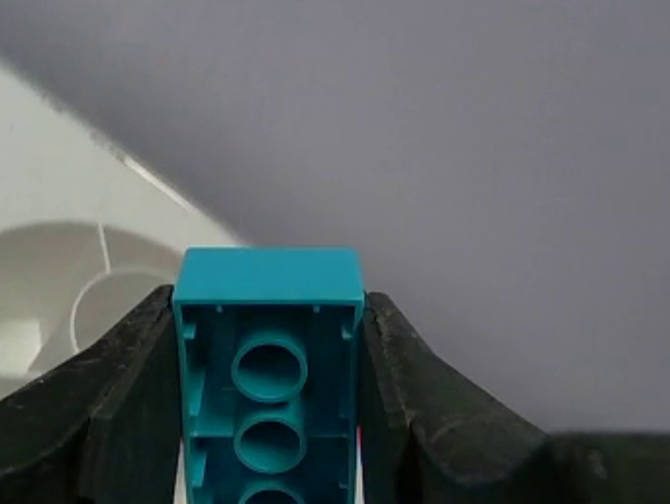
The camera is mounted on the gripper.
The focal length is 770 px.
[INFO] depth of pixel (130, 404): 9.4 centimeters
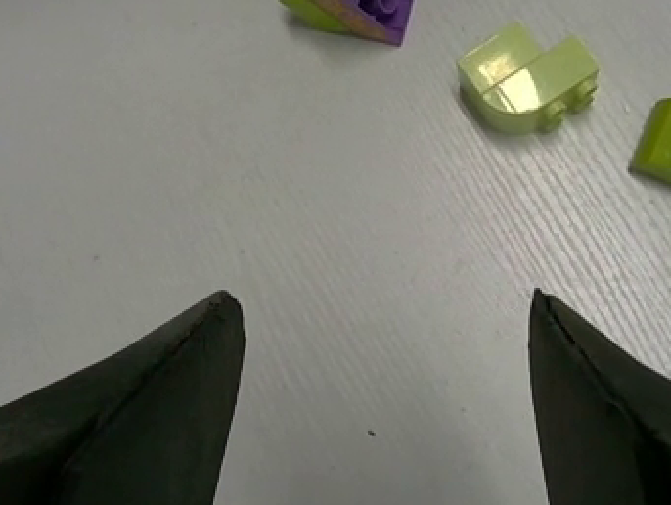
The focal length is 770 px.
[INFO] depth of pixel (572, 136): 33.6 centimeters
